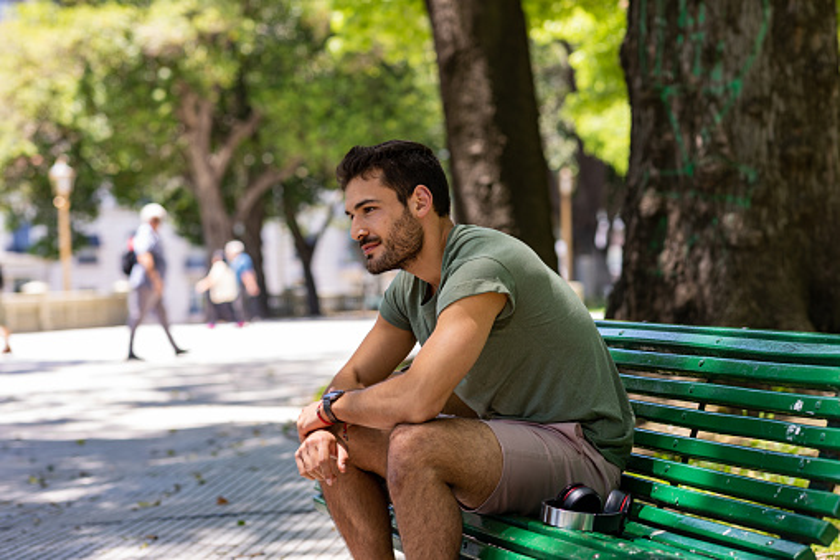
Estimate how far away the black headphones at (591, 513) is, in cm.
282.6
